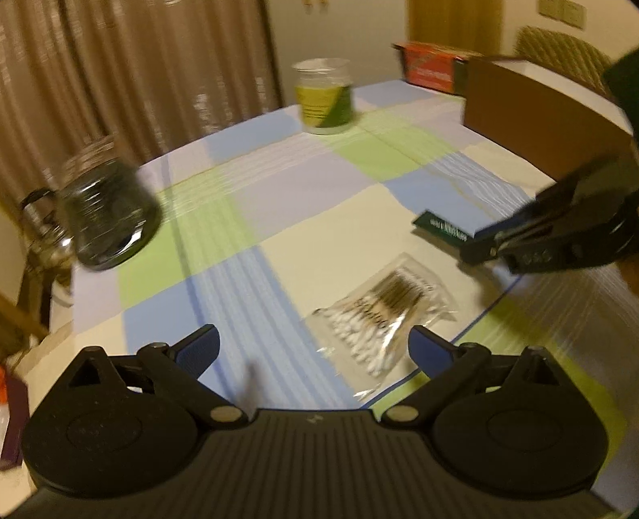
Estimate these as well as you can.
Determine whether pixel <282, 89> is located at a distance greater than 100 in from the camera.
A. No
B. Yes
A
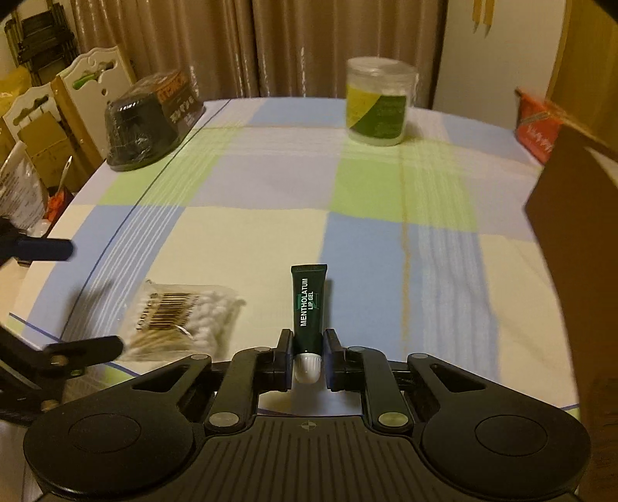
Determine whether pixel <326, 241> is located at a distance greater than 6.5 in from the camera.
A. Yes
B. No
A
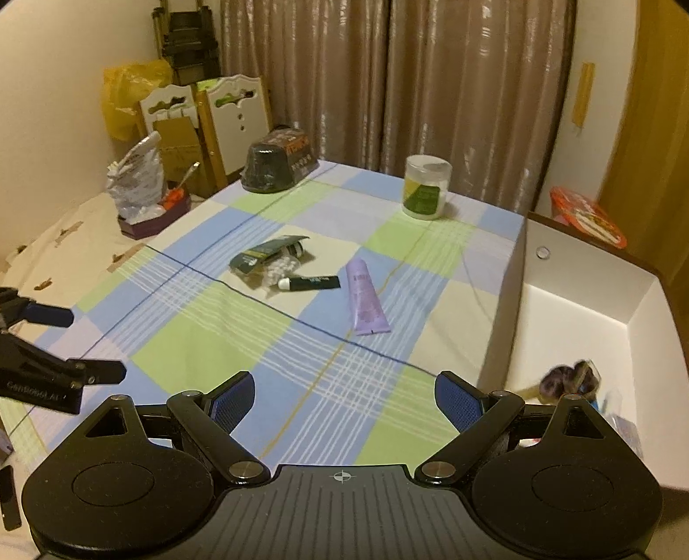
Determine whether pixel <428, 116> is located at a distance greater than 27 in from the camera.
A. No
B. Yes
B
